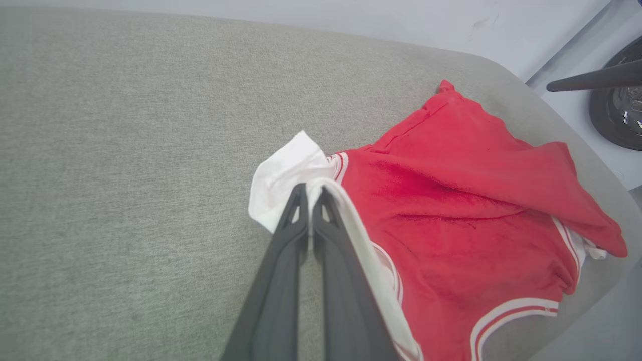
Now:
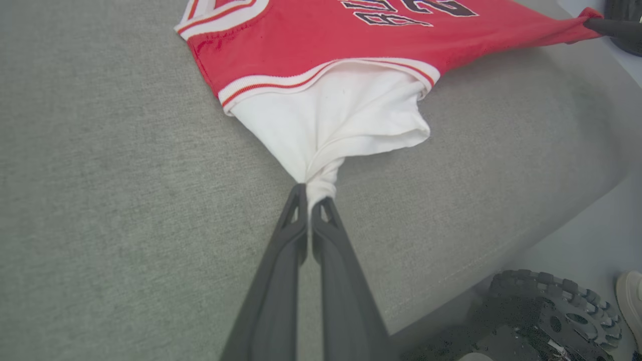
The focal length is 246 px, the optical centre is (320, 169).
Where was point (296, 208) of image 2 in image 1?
on the gripper
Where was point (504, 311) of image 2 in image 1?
out of view
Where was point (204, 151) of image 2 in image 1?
[178, 267]
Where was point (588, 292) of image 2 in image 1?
out of view
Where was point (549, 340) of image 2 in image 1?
out of view
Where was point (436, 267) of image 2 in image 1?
out of view
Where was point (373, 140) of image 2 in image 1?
hidden
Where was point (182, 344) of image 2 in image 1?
out of view
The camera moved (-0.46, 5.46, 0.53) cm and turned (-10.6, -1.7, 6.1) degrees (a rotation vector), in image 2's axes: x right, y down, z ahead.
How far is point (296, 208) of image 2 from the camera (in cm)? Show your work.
In image 1: it moves with the camera, so can't triangulate
Depth by eye ≈ 9.0 cm
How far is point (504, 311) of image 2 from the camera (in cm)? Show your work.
In image 1: out of view, so can't triangulate
Depth by eye ≈ 44.0 cm
